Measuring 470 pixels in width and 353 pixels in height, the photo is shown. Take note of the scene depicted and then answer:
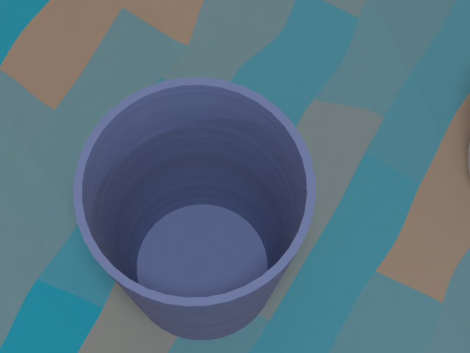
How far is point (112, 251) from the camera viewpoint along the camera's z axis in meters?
0.571

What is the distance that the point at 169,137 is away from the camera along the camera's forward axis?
0.575 m

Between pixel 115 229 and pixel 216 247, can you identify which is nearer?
pixel 115 229

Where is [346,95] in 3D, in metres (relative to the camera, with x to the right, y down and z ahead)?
(0.046, -0.033, 0.648)

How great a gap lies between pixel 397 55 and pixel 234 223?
0.331 feet

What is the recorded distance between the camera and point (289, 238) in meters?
0.560

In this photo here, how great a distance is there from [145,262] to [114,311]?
0.075 ft

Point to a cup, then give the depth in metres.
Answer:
(195,202), 0.626 metres

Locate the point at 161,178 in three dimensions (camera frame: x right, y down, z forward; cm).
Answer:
(-2.8, 0.1, 59.9)

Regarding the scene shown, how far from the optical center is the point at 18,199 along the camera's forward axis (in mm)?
633

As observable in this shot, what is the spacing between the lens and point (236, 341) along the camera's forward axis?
0.613 metres

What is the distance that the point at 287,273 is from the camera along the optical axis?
24.48 inches

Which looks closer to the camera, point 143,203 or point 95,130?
point 95,130

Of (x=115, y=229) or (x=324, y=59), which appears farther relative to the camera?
(x=324, y=59)

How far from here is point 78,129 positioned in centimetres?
64.3

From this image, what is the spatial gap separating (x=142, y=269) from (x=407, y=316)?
10.6 cm

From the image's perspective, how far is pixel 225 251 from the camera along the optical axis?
621 millimetres

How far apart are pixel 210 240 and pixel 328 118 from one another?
72 mm
